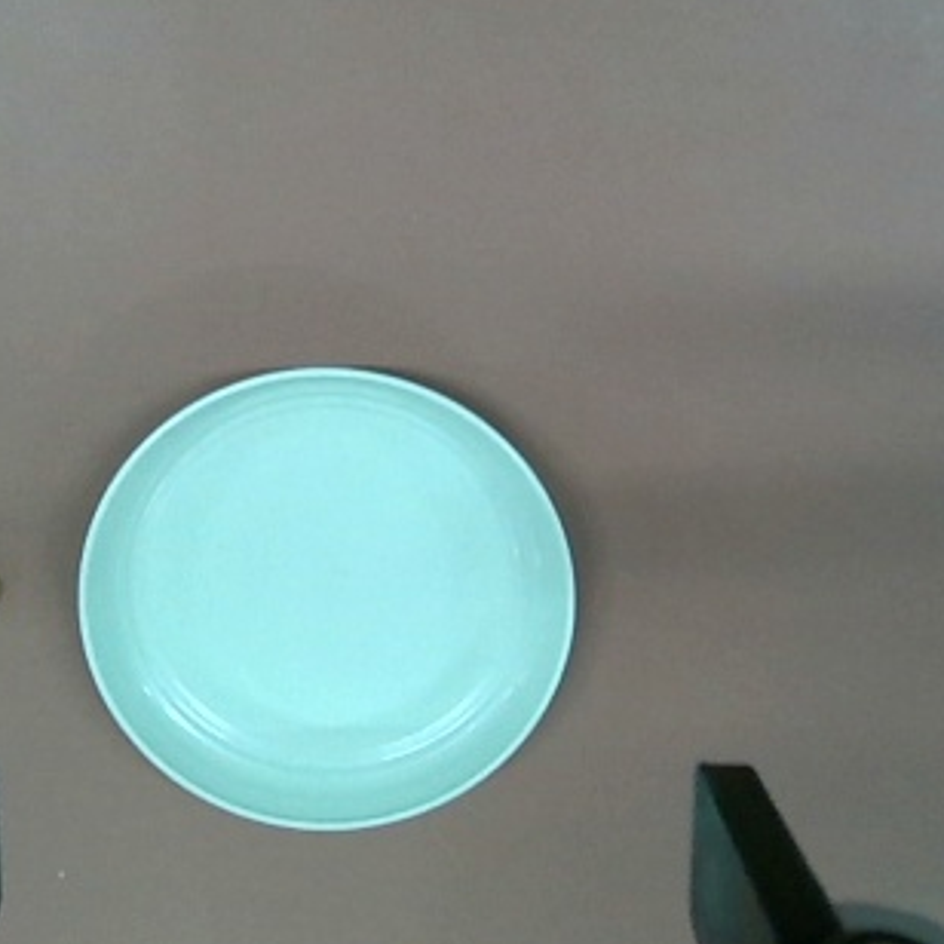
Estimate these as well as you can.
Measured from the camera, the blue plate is 49.5 cm away.
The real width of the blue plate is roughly 19.7 cm.
